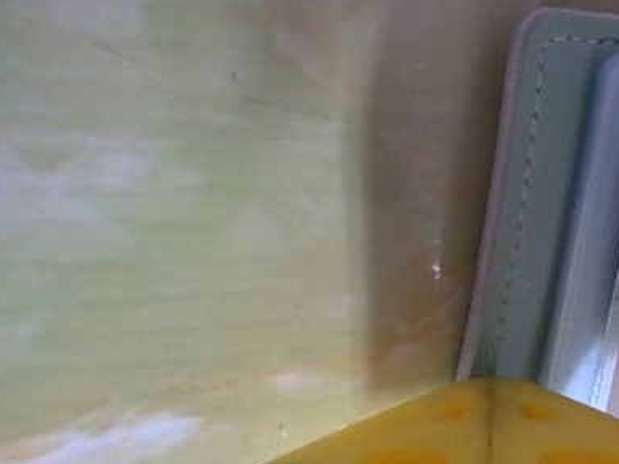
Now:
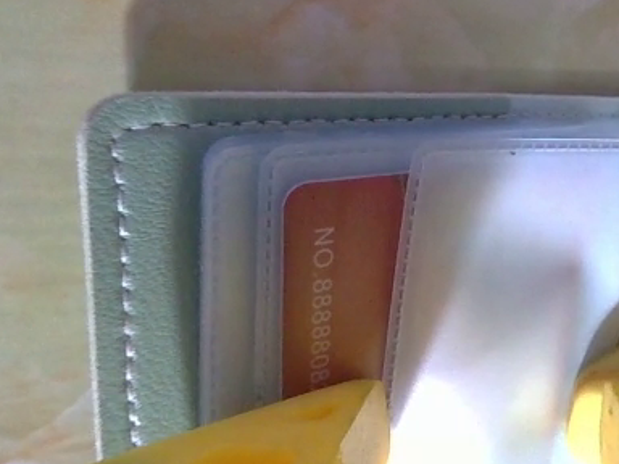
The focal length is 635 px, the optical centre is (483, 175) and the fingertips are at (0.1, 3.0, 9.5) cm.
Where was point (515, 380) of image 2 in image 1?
out of view
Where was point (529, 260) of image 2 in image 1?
out of view
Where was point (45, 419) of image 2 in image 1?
[432, 308]
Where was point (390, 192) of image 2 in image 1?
out of view
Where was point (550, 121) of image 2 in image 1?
out of view
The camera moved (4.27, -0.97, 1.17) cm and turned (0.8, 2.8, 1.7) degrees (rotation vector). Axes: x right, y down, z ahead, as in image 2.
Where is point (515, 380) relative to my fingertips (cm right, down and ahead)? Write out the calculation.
Same point in image 1: out of view, so can't triangulate
Estimated depth: about 11.1 cm
Right of the camera = (x - centre x) * depth / focal length = (515 - 483) * 11.1 / 635 = 0.6 cm
Down from the camera = (y - centre y) * depth / focal length = (380 - 175) * 11.1 / 635 = 3.6 cm
Offset = (right, down, depth) - fingertips = (0.6, 3.6, 11.1) - (0.1, 3.0, 9.5) = (0.5, 0.6, 1.6) cm
Between the fingers? maybe
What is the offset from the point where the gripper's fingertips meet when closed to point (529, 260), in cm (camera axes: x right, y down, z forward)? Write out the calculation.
Same point in image 1: out of view, so can't triangulate
Estimated depth: about 10.3 cm
Right of the camera = (x - centre x) * depth / focal length = (529 - 483) * 10.3 / 635 = 0.7 cm
Down from the camera = (y - centre y) * depth / focal length = (260 - 175) * 10.3 / 635 = 1.4 cm
Offset = (right, down, depth) - fingertips = (0.7, 1.4, 10.3) - (0.1, 3.0, 9.5) = (0.6, -1.6, 0.8) cm
Between the fingers? maybe
